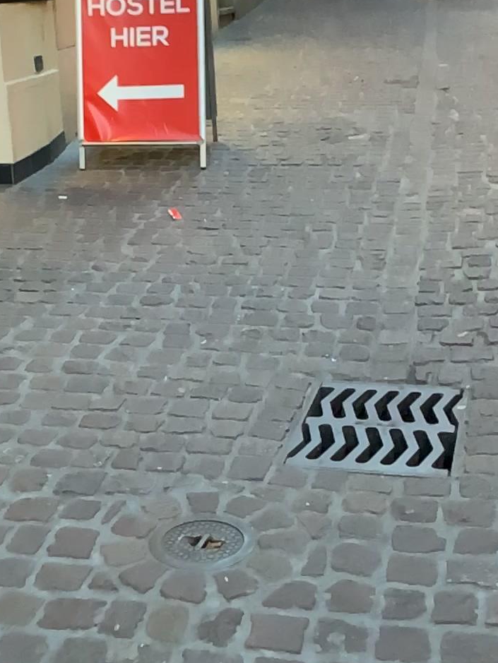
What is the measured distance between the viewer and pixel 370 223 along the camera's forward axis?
422 centimetres

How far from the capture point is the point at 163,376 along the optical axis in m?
3.02

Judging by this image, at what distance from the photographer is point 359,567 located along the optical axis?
214cm

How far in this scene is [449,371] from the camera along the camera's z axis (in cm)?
301

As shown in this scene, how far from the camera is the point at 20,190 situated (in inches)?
192

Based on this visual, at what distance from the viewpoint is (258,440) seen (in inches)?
106

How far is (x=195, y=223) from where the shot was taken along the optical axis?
433cm

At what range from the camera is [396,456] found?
2.64 metres

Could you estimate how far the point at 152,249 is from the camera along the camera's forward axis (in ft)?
13.2

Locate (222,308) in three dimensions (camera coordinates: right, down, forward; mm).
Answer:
(-84, -73, 3479)

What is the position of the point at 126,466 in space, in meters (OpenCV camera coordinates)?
(-0.27, 0.30, 2.56)
